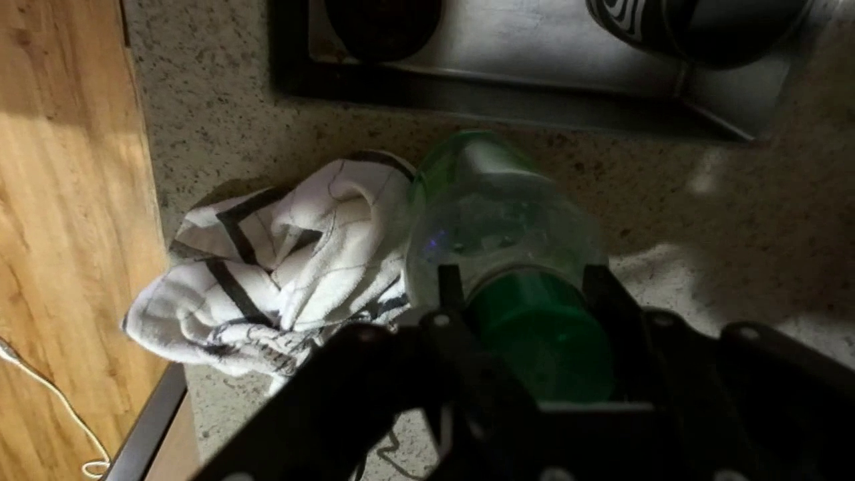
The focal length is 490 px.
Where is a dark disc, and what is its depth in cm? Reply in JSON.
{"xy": [384, 27], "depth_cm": 46.6}
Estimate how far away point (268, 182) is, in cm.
37.9
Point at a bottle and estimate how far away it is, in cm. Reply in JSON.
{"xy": [499, 226], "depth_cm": 17.9}
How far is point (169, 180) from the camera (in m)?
0.373
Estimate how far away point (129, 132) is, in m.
1.238
